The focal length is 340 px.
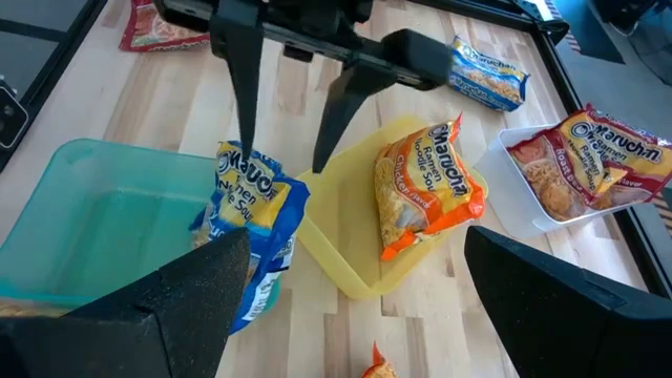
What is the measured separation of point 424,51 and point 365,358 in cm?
25.7

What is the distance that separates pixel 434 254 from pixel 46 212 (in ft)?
1.238

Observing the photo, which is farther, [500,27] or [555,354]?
[500,27]

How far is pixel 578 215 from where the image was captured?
402 millimetres

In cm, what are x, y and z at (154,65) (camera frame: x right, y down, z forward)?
(-21.7, -14.9, 41.2)

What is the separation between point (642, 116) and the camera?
6.768ft

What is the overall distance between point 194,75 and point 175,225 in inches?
7.94

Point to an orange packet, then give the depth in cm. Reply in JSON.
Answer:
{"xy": [426, 188], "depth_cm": 32.7}

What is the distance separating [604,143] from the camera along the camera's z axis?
1.301ft

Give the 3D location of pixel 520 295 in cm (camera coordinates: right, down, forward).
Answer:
(4.7, 2.7, 8.6)

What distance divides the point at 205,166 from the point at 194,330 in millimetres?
304

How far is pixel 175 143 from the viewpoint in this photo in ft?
1.203

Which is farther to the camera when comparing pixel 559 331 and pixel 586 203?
pixel 586 203

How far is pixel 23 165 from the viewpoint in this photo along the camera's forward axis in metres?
0.315

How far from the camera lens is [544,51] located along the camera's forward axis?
0.650 meters

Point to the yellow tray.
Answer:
[347, 261]

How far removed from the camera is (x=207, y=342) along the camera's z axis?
7.8 cm

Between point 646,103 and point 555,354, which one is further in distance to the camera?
point 646,103

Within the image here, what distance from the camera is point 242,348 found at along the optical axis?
0.285 metres
